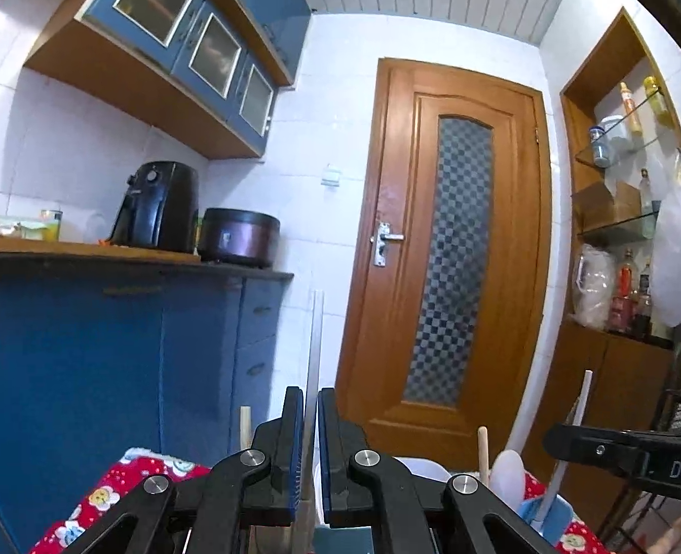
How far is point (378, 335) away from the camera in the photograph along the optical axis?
1266 mm

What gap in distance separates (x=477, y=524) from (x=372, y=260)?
124.2 centimetres

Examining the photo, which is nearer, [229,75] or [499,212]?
[229,75]

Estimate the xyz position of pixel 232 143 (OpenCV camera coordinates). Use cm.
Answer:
(-44.6, -58.5, 120.4)

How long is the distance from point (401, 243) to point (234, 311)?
0.711 m

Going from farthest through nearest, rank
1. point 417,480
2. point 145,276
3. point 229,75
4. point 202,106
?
point 229,75 → point 202,106 → point 145,276 → point 417,480

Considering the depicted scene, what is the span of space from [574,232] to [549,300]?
322mm

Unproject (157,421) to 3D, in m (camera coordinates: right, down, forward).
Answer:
(-0.416, 0.322, 0.569)

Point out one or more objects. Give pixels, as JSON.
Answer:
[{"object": "thin pale stick", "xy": [315, 342]}]

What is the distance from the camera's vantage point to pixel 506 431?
1.163 m

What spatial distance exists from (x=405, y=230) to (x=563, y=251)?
736 mm

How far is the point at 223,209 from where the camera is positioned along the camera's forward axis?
41.96 inches

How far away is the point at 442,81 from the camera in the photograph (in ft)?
4.116

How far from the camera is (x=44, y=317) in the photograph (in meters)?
0.291

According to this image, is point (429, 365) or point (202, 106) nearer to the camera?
point (202, 106)

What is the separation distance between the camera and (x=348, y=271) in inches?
52.00

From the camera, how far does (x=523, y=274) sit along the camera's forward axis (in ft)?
3.918

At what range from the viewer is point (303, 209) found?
1.355 meters
